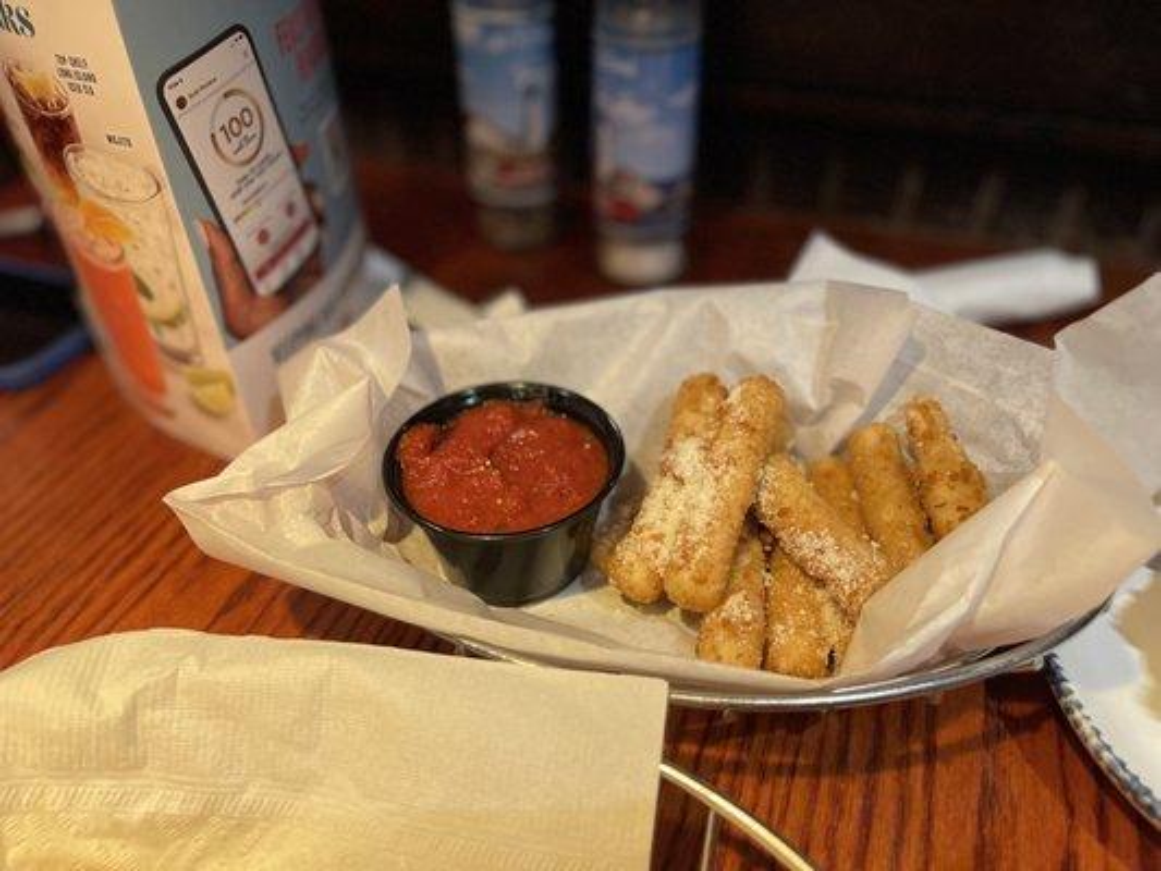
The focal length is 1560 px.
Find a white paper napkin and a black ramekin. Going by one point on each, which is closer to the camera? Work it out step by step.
White paper napkin: at (966, 281), depth ≈ 60.1 cm
Black ramekin: at (512, 549), depth ≈ 46.4 cm
Comparison: 46.4 < 60.1
Closer to the camera: black ramekin
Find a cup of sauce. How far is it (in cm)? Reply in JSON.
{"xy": [506, 484], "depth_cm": 47.7}
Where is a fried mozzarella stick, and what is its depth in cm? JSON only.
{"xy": [724, 493], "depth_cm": 47.4}
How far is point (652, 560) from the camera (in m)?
0.47
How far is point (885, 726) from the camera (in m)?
0.46
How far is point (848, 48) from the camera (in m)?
0.64
